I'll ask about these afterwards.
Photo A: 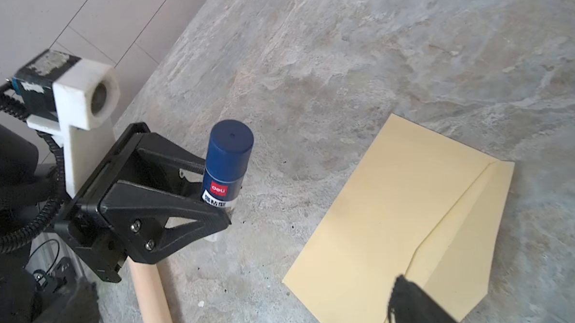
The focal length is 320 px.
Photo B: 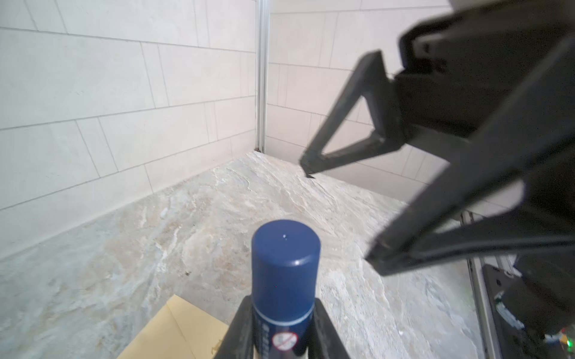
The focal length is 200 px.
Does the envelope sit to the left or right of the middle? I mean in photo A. right
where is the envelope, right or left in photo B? left
